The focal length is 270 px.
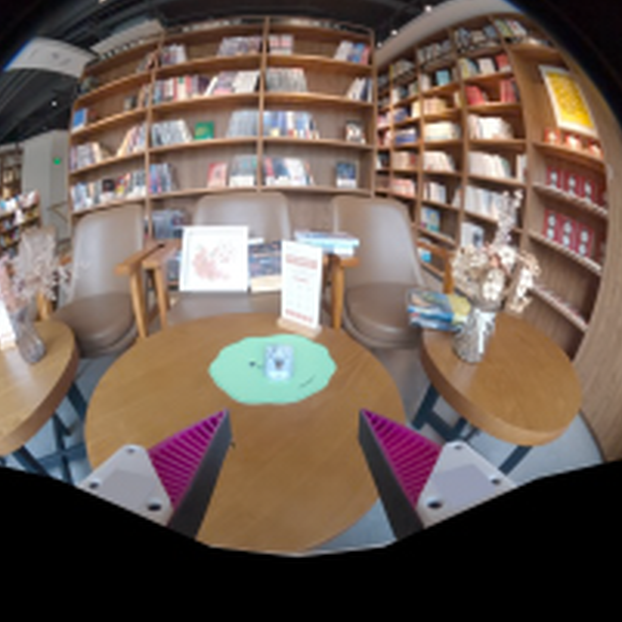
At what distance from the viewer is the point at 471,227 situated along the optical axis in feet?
7.22

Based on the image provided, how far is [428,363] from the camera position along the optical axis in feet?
1.99

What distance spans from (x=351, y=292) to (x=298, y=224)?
4.508 ft

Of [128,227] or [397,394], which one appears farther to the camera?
[128,227]

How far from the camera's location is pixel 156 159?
5.513 feet

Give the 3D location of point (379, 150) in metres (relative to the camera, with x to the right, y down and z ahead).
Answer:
(1.170, -2.681, 3.854)

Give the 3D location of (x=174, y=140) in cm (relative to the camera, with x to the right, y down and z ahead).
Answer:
(-100.2, -128.5, 153.8)

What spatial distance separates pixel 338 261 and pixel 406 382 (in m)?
0.86

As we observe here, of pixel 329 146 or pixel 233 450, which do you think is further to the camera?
pixel 329 146

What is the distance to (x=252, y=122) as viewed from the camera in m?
1.60

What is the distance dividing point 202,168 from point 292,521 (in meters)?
2.36

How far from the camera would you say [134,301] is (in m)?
0.88

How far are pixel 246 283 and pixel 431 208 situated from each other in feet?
9.45

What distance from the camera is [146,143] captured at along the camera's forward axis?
1445mm

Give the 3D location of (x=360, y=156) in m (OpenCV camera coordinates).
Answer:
(0.453, -1.364, 2.090)

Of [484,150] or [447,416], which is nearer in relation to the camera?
[447,416]

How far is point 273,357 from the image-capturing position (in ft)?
1.82

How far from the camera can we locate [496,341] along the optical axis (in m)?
0.67

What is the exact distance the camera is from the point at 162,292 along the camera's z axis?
927mm

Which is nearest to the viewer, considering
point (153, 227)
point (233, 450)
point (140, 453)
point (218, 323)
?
point (140, 453)

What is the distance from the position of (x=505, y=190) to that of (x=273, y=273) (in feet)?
7.26

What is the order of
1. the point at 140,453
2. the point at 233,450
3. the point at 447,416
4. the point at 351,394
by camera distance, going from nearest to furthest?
1. the point at 140,453
2. the point at 233,450
3. the point at 351,394
4. the point at 447,416

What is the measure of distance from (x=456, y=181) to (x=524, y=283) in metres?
2.78
